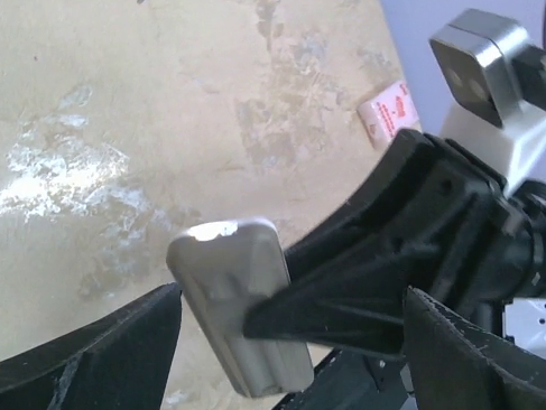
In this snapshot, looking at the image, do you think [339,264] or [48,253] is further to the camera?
[48,253]

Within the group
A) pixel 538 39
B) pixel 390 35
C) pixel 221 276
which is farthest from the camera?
pixel 390 35

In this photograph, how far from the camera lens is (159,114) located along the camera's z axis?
40.7 cm

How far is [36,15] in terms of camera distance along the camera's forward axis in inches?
13.92

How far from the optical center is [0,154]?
0.319m

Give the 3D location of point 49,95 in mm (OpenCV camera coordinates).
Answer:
(-167, -82, 348)

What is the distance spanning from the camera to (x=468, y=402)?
81mm

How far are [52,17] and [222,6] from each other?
0.595 feet

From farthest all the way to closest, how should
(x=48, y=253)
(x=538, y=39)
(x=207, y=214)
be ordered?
(x=538, y=39) > (x=207, y=214) > (x=48, y=253)

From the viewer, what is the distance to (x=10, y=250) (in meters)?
0.311

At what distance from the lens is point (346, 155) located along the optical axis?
58.0cm

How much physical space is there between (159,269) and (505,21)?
1.015 ft

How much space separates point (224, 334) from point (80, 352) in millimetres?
128

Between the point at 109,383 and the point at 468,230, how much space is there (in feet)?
0.480

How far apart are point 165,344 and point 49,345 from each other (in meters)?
0.042

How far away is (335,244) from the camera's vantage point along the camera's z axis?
21.7cm

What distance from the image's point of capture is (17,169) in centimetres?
32.3

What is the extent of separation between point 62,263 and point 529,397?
1.087 feet

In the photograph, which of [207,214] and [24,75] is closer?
[24,75]

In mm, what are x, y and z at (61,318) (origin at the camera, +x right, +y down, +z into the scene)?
(-150, 81, 322)

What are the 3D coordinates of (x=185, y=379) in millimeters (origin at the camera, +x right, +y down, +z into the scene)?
(-74, 148, 373)

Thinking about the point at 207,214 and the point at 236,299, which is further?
the point at 207,214

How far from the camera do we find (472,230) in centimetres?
17.9
